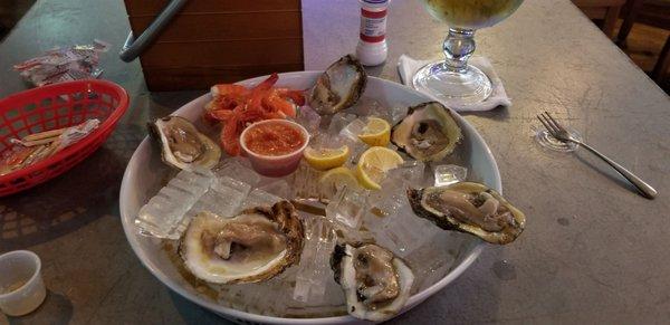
> Looking at this photo, what's the depth of the silver fork?
About 60.8cm
> In the real world, how long is the oyster shell at (242, 245)?
About 8.9cm
> Would the small plastic sauce cup at (275, 160) make it through a 10cm-wide passage? (yes/no)
Yes
> Depth estimate for the small plastic sauce cup at (275, 160), please.
About 57.4cm
> How long would the white paper napkin be if I held it up to a ruler?
About 12.8cm
> dist the small plastic sauce cup at (275, 160) to the white paper napkin at (475, 60)?
About 30.1cm
